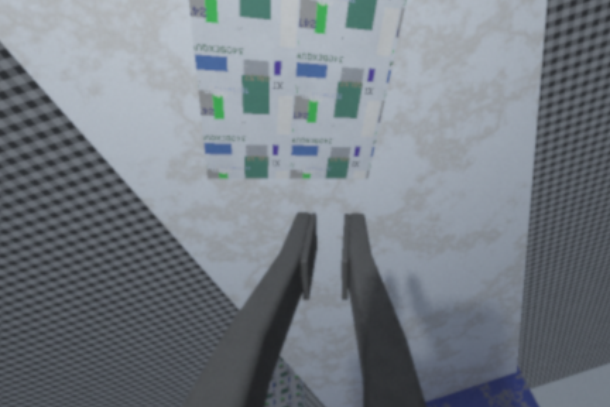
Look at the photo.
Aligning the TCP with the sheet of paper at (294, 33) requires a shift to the left.
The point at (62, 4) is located 342 millimetres from the end effector's fingertips.
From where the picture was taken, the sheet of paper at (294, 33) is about 372 millimetres away.
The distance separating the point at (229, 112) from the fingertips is 299 millimetres.
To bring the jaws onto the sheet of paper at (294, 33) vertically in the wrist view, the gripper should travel 63 millimetres up.
